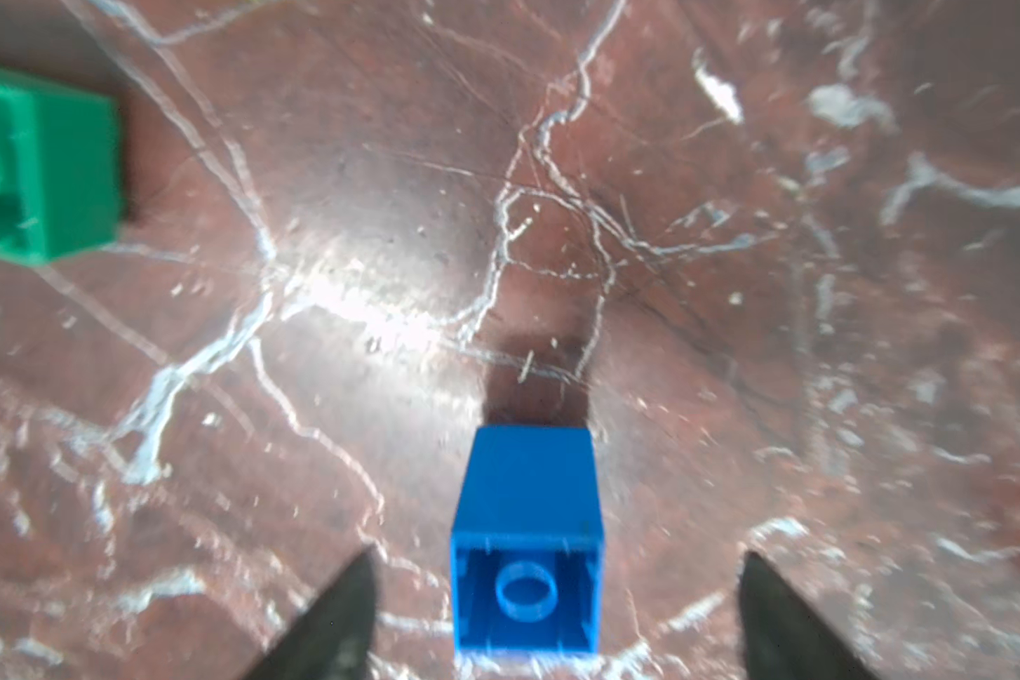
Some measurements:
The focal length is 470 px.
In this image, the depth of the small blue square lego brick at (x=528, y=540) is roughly 97 mm.
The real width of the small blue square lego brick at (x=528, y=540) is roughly 32 mm.
